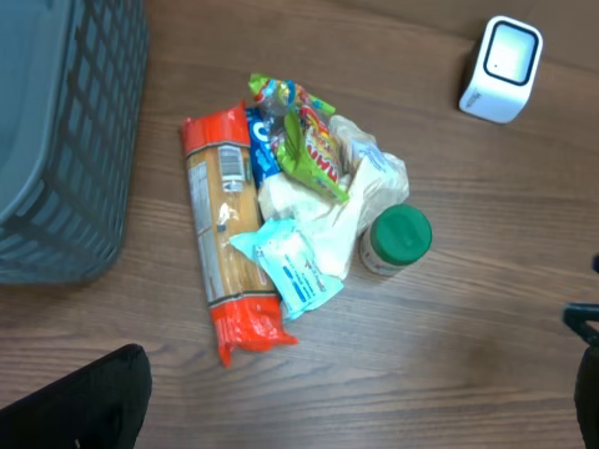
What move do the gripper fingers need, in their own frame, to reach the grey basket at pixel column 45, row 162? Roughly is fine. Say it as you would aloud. left one hundred sixty-six millimetres; up eight millimetres; forward one hundred thirty-five millimetres
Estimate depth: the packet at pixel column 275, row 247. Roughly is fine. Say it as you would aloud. four hundred thirty millimetres
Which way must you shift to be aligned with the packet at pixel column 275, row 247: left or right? left
